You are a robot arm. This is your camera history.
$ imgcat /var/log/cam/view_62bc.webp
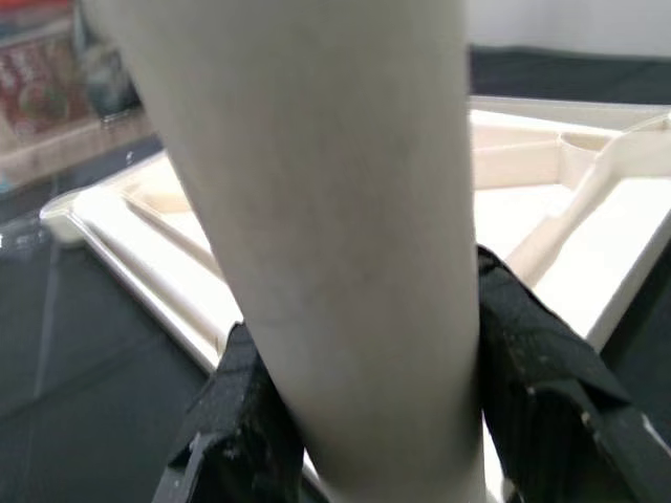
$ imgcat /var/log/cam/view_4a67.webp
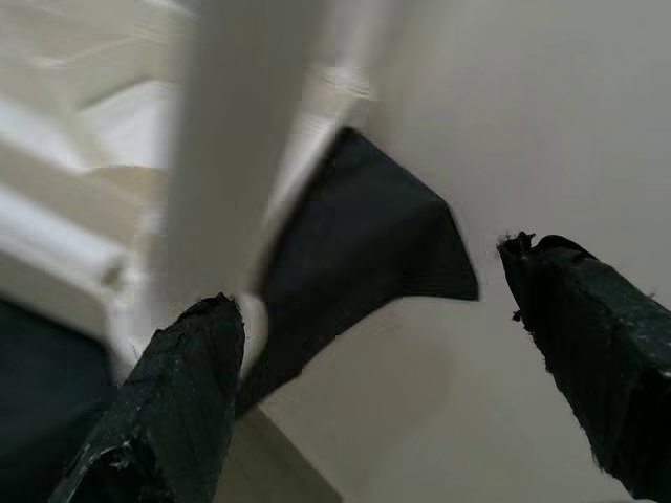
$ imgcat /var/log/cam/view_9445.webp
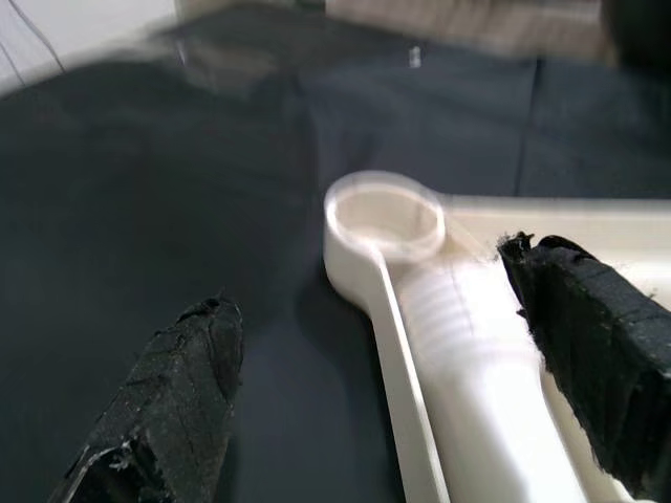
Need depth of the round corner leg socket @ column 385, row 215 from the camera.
~225 mm
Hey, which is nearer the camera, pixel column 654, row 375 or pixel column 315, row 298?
Pixel column 654, row 375
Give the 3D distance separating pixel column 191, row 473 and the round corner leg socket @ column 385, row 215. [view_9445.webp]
~171 mm
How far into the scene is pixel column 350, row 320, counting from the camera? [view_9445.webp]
~214 mm
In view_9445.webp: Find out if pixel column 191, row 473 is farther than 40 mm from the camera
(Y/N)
Y
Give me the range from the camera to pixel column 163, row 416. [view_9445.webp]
~65 mm
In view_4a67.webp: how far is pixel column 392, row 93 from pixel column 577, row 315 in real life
~307 mm
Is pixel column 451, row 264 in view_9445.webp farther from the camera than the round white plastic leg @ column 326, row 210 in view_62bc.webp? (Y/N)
Y
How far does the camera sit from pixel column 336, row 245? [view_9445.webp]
~195 mm
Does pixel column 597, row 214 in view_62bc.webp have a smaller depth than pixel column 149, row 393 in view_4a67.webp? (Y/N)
N
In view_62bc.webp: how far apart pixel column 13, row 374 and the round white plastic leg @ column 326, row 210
~270 mm
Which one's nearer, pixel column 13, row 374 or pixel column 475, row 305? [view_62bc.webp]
Pixel column 475, row 305
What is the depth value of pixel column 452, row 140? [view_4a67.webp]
~337 mm
